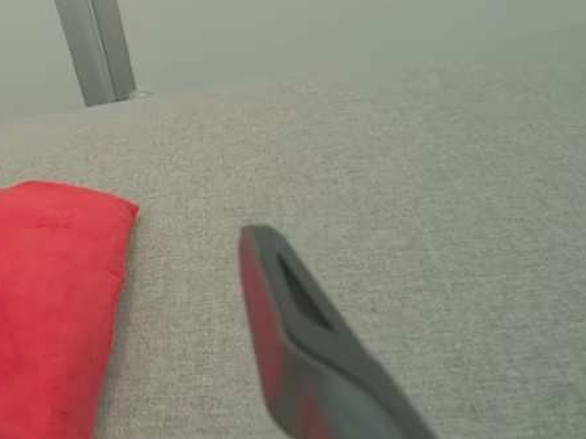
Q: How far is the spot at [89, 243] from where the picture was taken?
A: 0.267 metres
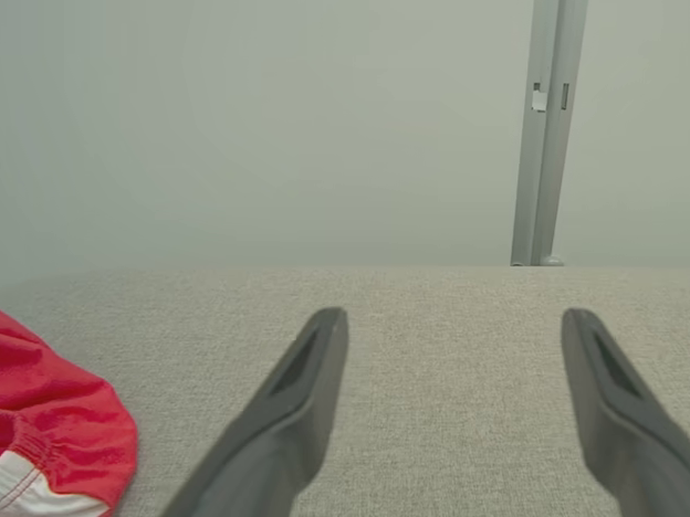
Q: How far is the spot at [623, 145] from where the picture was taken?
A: 0.739 metres
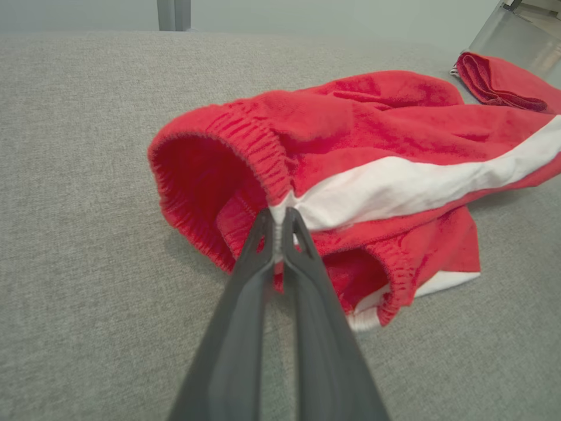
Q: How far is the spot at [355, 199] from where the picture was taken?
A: 0.126 metres
